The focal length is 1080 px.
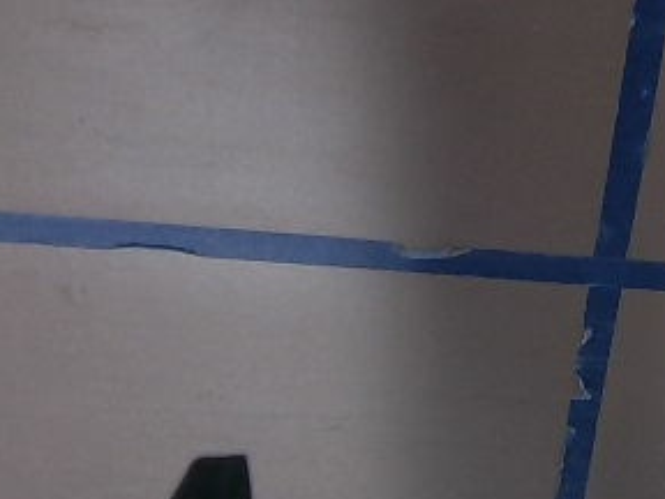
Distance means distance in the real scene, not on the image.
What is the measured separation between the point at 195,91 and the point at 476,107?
7.7 cm

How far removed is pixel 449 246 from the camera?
31.4 centimetres

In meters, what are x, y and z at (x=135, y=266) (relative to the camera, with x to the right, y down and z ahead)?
(-0.057, 0.005, 0.329)

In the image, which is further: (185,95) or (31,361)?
(31,361)

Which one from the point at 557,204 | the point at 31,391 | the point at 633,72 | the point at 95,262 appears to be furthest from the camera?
the point at 31,391

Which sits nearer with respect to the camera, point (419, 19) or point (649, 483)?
point (419, 19)

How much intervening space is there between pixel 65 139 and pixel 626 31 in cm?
15.7

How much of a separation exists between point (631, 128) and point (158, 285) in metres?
0.146

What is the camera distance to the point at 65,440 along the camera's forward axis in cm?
36.1

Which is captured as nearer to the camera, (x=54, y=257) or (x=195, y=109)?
(x=195, y=109)

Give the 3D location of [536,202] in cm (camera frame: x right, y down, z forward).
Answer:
(5.8, -1.3, 30.5)

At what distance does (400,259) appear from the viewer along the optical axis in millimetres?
318

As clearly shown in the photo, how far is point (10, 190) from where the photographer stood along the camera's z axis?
0.322 metres

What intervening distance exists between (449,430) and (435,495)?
0.027 m

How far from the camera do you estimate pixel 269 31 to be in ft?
0.955

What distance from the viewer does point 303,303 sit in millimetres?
328

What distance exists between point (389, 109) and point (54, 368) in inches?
5.31

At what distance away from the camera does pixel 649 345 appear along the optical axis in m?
0.322

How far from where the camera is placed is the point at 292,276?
12.78 inches

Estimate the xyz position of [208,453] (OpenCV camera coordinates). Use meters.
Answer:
(-0.039, 0.065, 0.358)

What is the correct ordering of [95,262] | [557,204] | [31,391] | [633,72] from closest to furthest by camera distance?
[633,72], [557,204], [95,262], [31,391]

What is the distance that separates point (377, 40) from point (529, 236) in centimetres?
7.2

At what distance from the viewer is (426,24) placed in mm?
285
